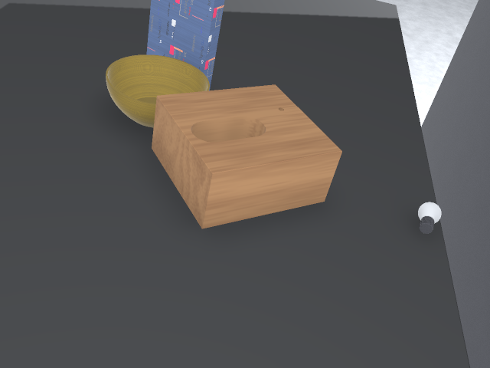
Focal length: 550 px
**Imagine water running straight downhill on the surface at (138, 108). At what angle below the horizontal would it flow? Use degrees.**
77

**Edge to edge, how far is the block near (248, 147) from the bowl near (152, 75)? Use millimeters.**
8

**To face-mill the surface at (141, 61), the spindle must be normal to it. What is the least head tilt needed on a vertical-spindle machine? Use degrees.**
80

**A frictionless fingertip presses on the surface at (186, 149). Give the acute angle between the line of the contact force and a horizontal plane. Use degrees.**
0

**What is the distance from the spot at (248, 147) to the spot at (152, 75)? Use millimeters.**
229

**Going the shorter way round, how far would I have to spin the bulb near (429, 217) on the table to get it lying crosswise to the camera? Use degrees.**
67

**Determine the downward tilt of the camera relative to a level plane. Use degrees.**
37

